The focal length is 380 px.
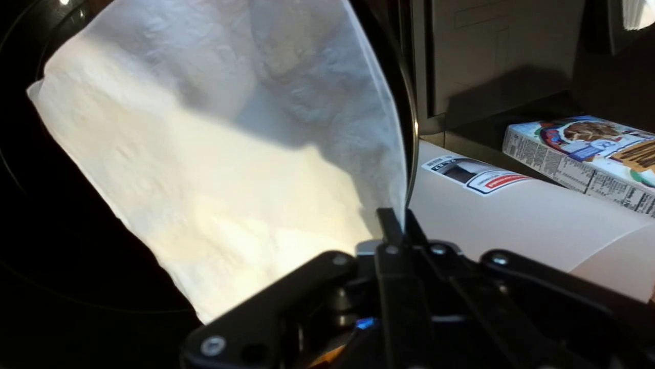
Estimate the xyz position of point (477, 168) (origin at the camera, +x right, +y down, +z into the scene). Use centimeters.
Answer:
(16.9, -2.1, 43.0)

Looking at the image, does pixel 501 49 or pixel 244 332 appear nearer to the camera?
pixel 244 332

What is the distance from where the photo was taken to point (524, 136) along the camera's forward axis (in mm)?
615

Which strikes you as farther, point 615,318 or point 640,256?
point 640,256

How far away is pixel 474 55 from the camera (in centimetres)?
53.1

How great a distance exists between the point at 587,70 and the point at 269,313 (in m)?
0.748

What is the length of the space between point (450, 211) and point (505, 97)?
29.2 cm

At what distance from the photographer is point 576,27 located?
58.6 centimetres

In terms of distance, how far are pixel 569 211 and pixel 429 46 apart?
292 mm

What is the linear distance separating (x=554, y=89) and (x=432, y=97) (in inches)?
9.60

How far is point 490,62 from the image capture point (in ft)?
1.795

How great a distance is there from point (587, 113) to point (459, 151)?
10.83 inches

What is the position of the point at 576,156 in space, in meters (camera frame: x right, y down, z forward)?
(0.355, -0.045, 0.540)

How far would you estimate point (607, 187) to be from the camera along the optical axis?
0.501 metres

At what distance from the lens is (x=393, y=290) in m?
0.098

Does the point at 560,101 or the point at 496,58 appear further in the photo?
the point at 560,101

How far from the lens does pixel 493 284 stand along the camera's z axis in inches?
3.95

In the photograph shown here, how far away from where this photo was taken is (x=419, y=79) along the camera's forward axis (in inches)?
20.55

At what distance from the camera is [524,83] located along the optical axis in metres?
0.592

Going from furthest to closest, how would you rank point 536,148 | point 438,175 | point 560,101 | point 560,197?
point 560,101 > point 536,148 > point 438,175 > point 560,197

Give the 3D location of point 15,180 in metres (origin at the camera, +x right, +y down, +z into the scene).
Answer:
(-0.219, -0.005, 0.261)

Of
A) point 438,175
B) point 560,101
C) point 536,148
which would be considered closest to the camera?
point 438,175

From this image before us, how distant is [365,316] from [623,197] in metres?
0.514
